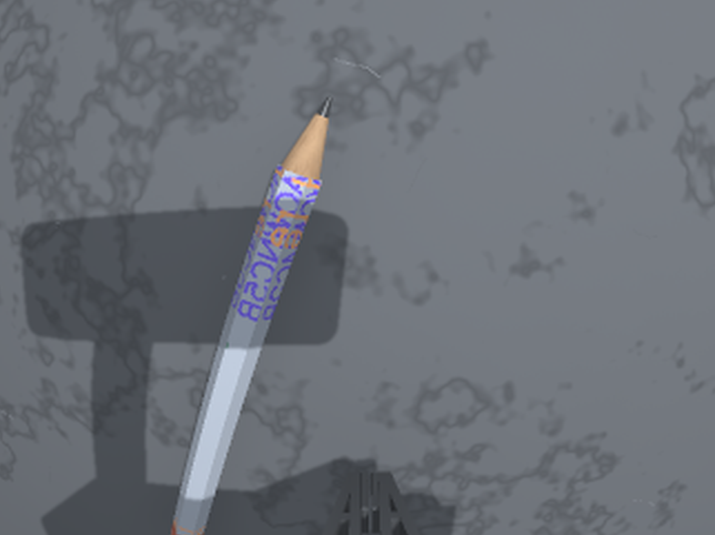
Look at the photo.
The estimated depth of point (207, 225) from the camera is 4.5 inches.
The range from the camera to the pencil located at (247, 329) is 4.3 inches.
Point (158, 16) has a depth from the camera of 4.0 inches.
